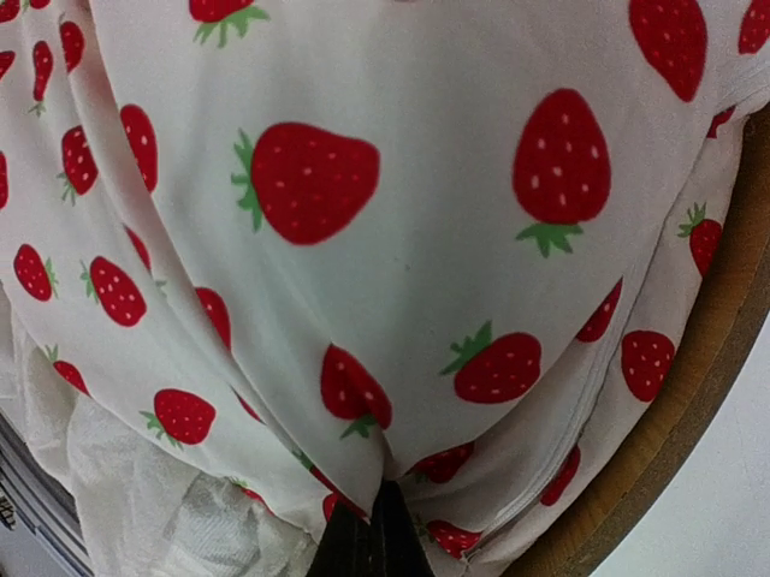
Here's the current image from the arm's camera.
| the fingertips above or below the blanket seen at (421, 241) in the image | below |
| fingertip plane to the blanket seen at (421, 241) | 10 millimetres |
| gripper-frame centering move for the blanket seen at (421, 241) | 9 millimetres to the right; 63 millimetres up |
